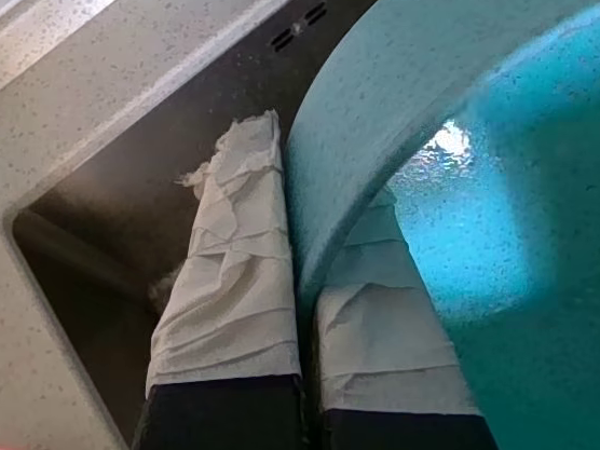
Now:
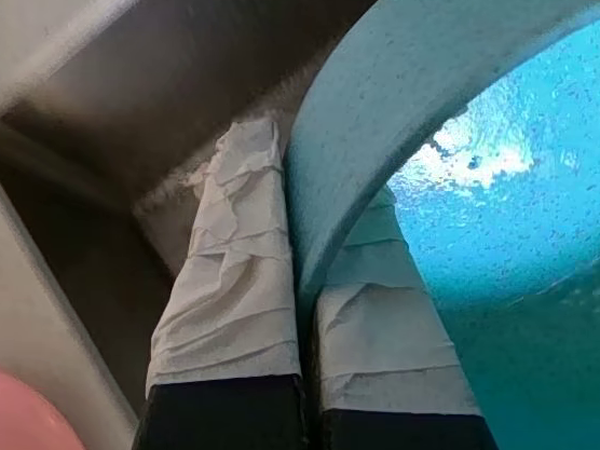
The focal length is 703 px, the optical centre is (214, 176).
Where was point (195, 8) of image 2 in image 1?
[216, 108]
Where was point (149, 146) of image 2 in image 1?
[167, 233]
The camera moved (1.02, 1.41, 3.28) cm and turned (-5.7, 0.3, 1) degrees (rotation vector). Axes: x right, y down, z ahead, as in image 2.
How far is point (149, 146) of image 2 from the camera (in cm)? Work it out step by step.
Match in image 1: (167, 233)
Lens distortion: small
Corrected for the turn = (167, 233) rotated by (5.7, -0.3, -1) degrees = (164, 164)
Shift in y = 164 − 146 = 18 px
Pixels from centre = 164 − 176 = -12 px
Depth = (focal length × move down − pixels from centre × move ahead) ÷ shift = (703 × 1.41 − (-12) × 3.28) ÷ 18 = (991.23 − (-39.36)) ÷ 18 = 1030.59 ÷ 18 = 57.3 cm
